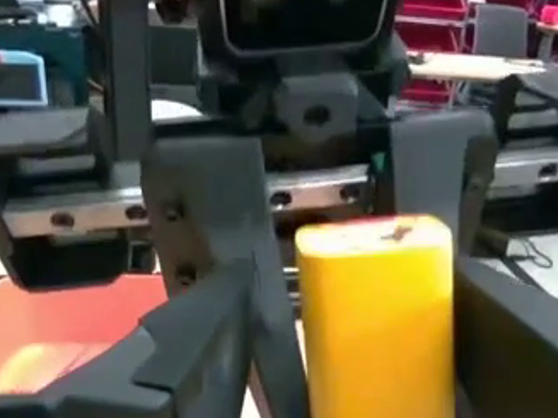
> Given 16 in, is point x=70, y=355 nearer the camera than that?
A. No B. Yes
A
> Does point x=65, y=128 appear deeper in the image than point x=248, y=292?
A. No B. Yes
B
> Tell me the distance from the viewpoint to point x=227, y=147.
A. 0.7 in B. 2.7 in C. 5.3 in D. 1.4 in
C
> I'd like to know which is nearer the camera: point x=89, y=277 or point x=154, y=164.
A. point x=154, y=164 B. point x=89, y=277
A
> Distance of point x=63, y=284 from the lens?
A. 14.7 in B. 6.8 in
B
